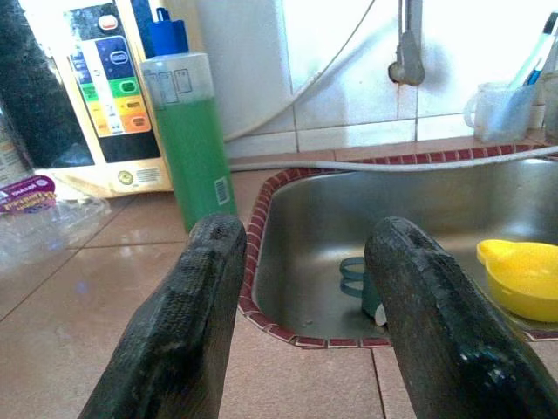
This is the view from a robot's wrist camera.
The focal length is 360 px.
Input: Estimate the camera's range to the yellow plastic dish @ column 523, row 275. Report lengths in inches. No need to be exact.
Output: 17 in
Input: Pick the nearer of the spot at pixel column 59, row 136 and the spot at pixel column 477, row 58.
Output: the spot at pixel column 59, row 136
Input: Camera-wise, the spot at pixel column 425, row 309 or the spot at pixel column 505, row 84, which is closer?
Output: the spot at pixel column 425, row 309
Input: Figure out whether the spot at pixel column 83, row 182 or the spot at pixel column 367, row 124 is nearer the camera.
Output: the spot at pixel column 83, row 182
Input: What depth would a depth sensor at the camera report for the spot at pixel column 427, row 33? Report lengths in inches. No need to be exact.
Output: 20 in
